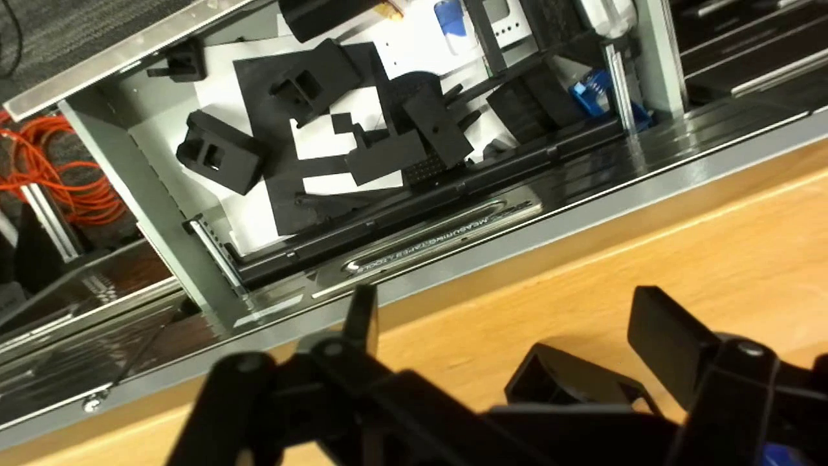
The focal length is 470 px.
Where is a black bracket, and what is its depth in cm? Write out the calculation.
Pixel: (220, 153)
Endpoints: (186, 135), (261, 172)
Apparent size = √((261 - 186)² + (172 - 135)²) = 84 px
Real size ≈ 8.4 cm
Distance = focal length · real size / apparent size = 470 · 8.4 / 84 = 47.0 cm
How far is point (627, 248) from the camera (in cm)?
27.9
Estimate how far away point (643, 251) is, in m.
0.28
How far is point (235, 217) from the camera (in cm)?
52.1
